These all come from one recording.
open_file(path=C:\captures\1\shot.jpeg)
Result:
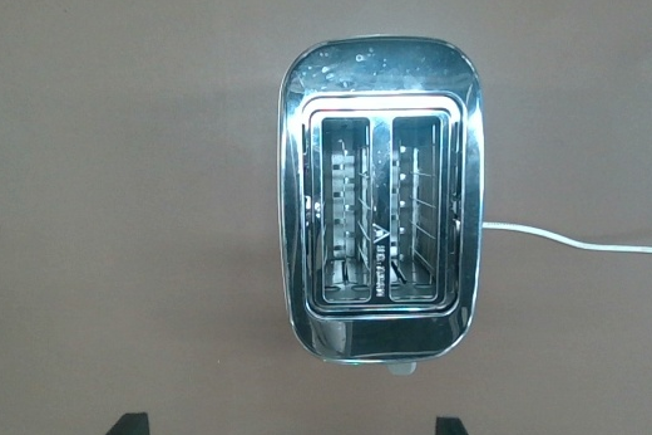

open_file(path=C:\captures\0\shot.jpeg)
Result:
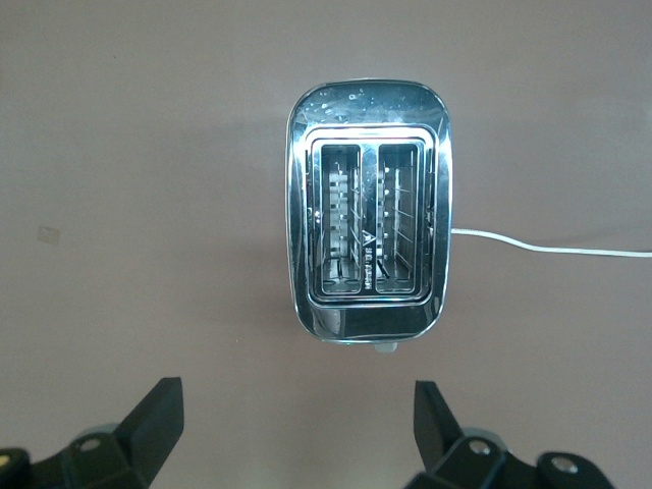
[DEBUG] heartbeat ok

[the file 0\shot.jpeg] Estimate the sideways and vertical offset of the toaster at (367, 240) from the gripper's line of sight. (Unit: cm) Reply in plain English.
5.0cm right and 4.1cm up in the gripper's own frame.
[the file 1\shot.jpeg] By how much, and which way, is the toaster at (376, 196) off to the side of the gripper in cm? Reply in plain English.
Around 4.9cm right.
